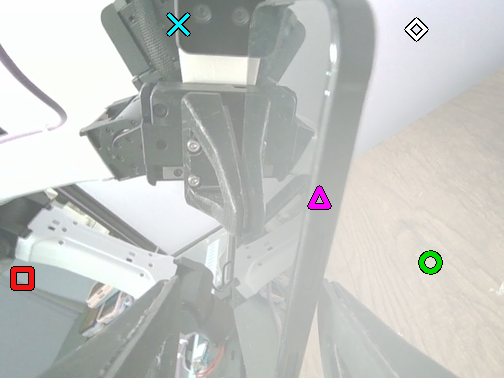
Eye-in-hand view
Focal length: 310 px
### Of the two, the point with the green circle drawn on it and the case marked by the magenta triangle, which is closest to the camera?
The case marked by the magenta triangle

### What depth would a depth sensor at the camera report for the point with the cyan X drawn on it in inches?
6 in

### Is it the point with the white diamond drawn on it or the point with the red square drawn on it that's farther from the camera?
The point with the red square drawn on it

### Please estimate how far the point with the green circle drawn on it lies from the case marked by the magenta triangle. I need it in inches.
15 in

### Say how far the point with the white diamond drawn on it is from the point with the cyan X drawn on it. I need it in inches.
22 in

